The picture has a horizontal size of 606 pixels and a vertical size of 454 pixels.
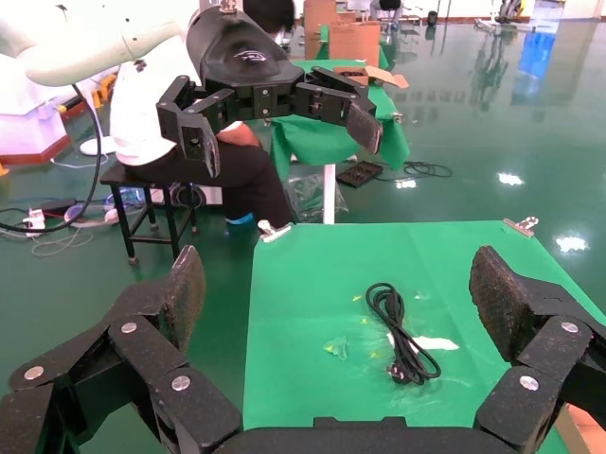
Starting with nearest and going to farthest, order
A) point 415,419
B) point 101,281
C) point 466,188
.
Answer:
1. point 415,419
2. point 101,281
3. point 466,188

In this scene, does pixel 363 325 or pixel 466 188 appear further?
pixel 466 188

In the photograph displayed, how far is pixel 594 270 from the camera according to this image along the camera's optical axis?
215.5 cm

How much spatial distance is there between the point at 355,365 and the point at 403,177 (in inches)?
106.79

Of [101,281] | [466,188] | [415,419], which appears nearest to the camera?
[415,419]

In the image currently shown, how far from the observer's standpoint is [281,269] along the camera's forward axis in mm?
838

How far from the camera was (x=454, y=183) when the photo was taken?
306.1 centimetres

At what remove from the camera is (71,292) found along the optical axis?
2066 mm

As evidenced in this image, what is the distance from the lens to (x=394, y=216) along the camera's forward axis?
8.995ft

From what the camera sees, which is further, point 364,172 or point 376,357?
point 364,172

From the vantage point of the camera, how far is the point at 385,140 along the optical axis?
81.75 inches

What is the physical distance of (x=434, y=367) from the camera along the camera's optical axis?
625 mm

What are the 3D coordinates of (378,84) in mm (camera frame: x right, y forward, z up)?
(472, 2588, 893)

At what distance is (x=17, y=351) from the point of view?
1.771 metres

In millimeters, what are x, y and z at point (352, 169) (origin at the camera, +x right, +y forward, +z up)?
(399, 3310, 458)

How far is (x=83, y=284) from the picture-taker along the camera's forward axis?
2.117m

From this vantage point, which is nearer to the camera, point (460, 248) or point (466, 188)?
point (460, 248)

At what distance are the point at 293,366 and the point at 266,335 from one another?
0.257 feet

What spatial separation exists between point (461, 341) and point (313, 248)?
14.06 inches

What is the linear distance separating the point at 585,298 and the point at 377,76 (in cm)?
216.2

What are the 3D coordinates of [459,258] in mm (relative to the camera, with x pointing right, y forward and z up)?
(326, 853, -66)

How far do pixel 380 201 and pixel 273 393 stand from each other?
2406 millimetres

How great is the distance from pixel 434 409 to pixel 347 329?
0.186 metres
